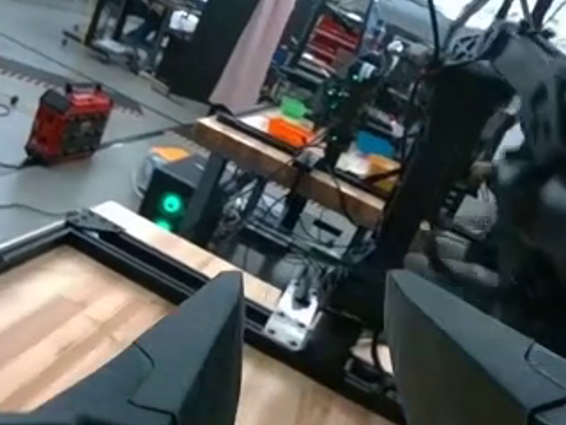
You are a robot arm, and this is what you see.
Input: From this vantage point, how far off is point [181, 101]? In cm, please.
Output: 590.0 cm
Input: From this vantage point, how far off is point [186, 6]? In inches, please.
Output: 223.8 in
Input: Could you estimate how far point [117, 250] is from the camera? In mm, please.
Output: 759 mm
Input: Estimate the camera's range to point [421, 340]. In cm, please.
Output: 8.8 cm
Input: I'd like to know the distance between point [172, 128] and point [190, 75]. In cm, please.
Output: 106.1 cm
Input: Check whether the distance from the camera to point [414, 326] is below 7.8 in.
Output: yes
